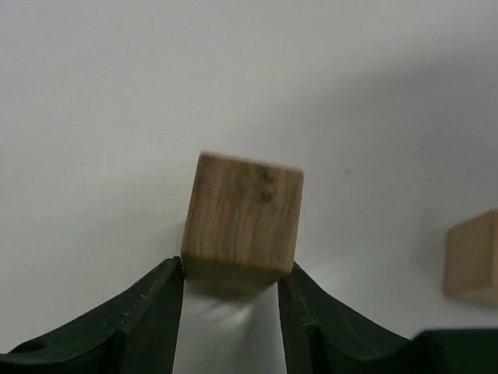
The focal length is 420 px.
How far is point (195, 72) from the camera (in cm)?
18.8
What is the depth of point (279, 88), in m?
0.19
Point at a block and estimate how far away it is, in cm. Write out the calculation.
Pixel: (238, 244)
Edge pixels: (188, 217), (295, 236)
Size in pixels = √((295 - 188)² + (236 - 217)²) = 109 px
Actual size ≈ 2.9 cm
Distance from the camera = focal length · actual size / size in pixels = 420 · 2.9 / 109 = 11.2 cm
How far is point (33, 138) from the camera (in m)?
0.17
